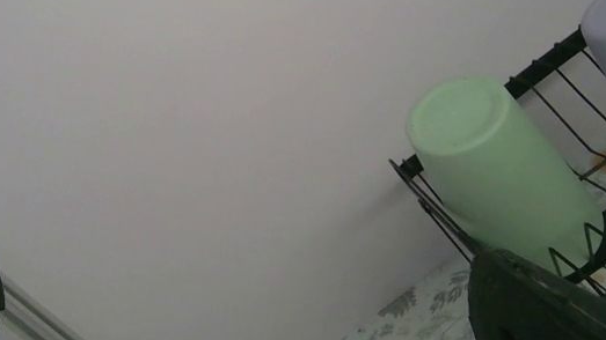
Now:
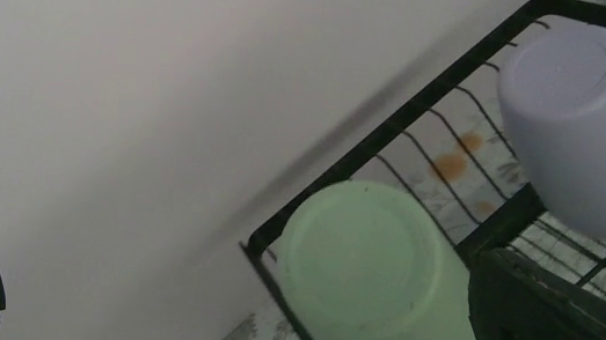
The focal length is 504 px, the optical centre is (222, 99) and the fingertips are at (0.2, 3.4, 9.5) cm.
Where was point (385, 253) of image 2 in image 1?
[473, 108]
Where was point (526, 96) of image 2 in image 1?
[599, 26]
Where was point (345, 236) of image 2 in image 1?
[450, 104]
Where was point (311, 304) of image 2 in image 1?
[424, 142]
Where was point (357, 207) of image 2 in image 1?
[459, 89]
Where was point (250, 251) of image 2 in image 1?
[404, 171]
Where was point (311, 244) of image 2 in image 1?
[427, 112]
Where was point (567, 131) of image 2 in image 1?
out of view
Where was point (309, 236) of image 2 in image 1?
[427, 108]
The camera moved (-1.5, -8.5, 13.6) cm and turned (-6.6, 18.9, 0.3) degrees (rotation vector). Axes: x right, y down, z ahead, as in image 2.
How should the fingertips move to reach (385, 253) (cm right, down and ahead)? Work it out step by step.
Match in image 1: (473, 108)
Lens distortion: small
Without the rotation = (473, 108) rotated by (6.6, -18.9, -0.3) degrees = (289, 50)
Shift in y = 50 - 253 = -203 px
Pixels from centre = 50 - 99 = -49 px
Depth = (focal length * move down - pixels from centre * move ahead) / shift = (504 * (-8.5) - (-49) * 13.6) / (-203) = (-4284 - (-666.4)) / (-203) = -3617.6 / (-203) = 17.8 cm
Right of the camera = (x - centre x) * depth / focal length = (385 - 222) * 17.8 / 504 = 5.8 cm
Down from the camera = (y - centre y) * depth / focal length = (253 - 99) * 17.8 / 504 = 5.4 cm
From the fingertips = (right, down, depth) - fingertips = (5.8, 5.4, 17.8) - (0.2, 3.4, 9.5) = (5.6, 2.0, 8.3) cm
Is that point where the fingertips would close? no
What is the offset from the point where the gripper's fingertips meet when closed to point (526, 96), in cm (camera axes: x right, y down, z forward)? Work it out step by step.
Match in image 1: (599, 26)
Lens distortion: small
Without the rotation = (599, 26) rotated by (6.6, -18.9, -0.3) degrees = (389, -19)
Shift in x = 389 - 526 = -137 px
Pixels from centre = 389 - 222 = 167 px
Depth = (focal length * move right - pixels from centre * move ahead) / shift = (504 * (-1.5) - 167 * 13.6) / (-137) = (-756 - 2271.2) / (-137) = -3027.2 / (-137) = 22.1 cm
Right of the camera: about 13.5 cm
Down from the camera: about -0.1 cm
From the fingertips = (right, down, depth) - fingertips = (13.5, -0.1, 22.1) - (0.2, 3.4, 9.5) = (13.3, -3.5, 12.6) cm
Is that point where the fingertips would close? no
